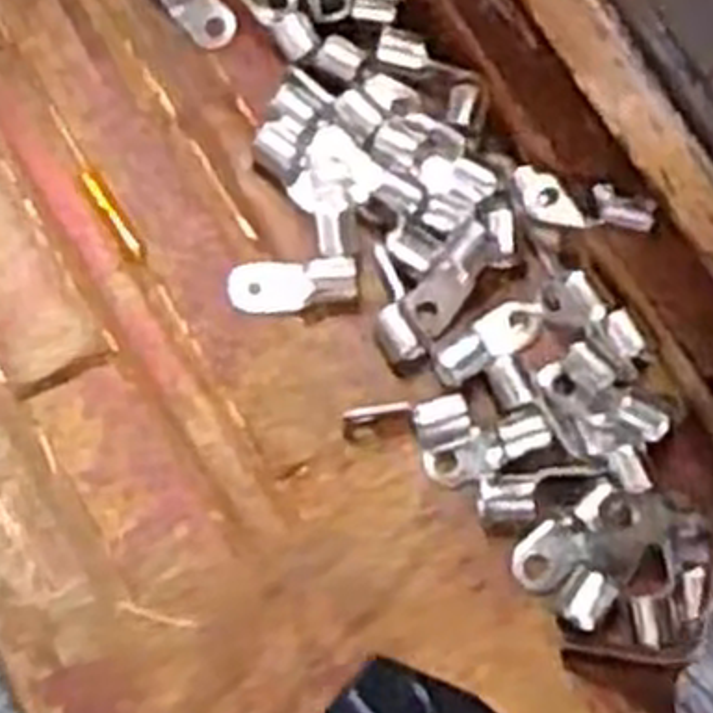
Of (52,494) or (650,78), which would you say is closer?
(650,78)

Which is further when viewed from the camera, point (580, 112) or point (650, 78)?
point (580, 112)

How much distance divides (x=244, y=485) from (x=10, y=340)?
7.2cm

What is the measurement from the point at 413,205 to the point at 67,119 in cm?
9.9

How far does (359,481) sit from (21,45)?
0.503 ft

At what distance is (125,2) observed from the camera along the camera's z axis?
0.388 m

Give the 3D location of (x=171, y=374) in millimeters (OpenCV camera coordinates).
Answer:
(-47, 4, 358)

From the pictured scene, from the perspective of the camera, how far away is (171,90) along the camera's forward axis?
38.3cm

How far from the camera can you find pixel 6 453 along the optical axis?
352 millimetres

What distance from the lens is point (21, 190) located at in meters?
0.370

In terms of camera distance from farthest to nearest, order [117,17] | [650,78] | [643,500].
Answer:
[117,17] → [643,500] → [650,78]

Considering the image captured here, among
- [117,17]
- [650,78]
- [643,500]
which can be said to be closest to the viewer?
[650,78]

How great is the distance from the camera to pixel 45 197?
1.215 ft

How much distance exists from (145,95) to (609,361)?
144 mm

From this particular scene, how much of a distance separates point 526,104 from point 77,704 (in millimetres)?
188

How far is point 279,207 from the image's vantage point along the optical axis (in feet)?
1.224

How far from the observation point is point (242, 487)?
351mm

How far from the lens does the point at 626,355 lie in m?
0.354

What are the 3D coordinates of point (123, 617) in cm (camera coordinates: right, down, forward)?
(-5.7, 6.3, 34.1)

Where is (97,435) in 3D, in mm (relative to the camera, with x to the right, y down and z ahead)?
(-66, 20, 354)

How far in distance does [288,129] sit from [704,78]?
126 mm

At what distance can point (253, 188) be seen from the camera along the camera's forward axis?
0.374m

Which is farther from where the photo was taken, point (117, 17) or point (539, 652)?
point (117, 17)
